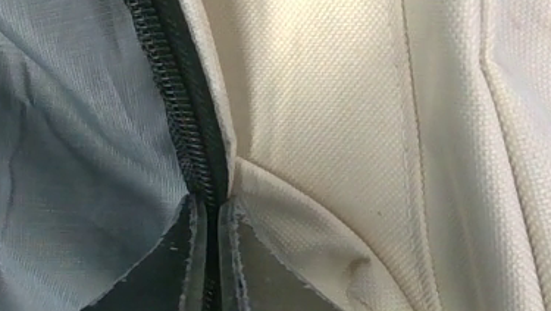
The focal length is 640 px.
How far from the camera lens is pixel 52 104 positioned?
142mm

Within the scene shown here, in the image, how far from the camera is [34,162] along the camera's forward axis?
0.474ft

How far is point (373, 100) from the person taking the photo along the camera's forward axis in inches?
6.05

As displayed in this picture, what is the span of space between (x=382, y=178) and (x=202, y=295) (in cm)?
7.6

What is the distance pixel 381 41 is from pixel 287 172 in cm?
3.8

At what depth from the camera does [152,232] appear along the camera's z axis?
0.150 metres

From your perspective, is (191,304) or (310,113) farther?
(310,113)

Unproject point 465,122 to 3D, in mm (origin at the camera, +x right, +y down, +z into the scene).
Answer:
(41, -7, 144)

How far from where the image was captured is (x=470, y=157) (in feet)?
0.473

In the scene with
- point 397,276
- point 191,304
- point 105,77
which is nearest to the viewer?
point 191,304

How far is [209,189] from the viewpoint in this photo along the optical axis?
128 mm

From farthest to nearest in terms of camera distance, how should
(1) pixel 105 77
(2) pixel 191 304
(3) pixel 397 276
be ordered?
(3) pixel 397 276
(1) pixel 105 77
(2) pixel 191 304

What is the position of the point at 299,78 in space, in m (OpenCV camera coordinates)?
(0.005, -0.018, 0.151)

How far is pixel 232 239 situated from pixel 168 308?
0.102ft

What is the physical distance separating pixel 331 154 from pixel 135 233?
0.051 m

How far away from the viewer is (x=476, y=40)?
13.9 centimetres

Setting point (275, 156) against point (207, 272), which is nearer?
point (207, 272)

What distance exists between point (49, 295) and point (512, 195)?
0.356 ft

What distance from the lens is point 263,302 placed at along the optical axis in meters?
0.085

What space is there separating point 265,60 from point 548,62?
6.2cm

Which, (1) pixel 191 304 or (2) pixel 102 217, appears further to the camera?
(2) pixel 102 217

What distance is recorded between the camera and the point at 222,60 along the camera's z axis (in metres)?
0.146

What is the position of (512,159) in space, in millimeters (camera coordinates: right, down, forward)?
(51, 1, 142)
